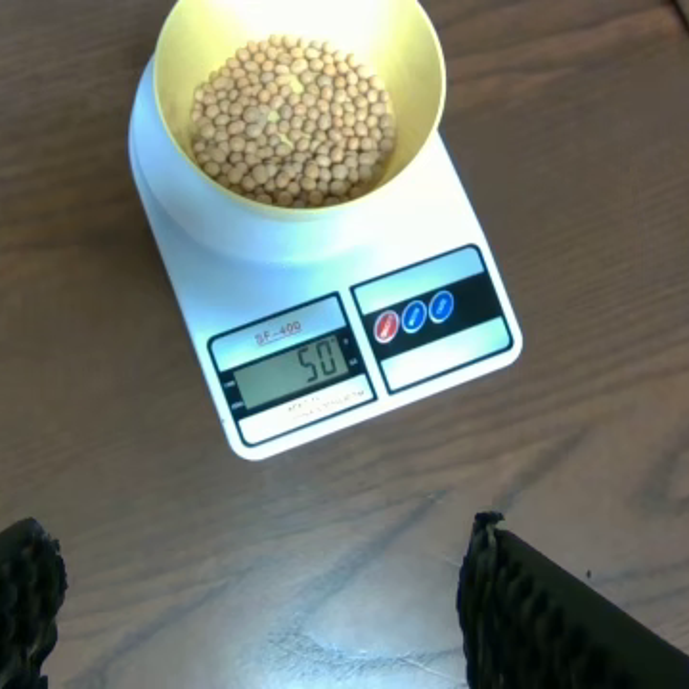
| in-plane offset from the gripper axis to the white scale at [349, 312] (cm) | 4 right, 4 down |
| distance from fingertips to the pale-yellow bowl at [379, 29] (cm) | 26 |
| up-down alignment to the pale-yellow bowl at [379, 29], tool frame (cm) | 8 up |
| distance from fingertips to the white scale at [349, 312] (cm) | 21 |
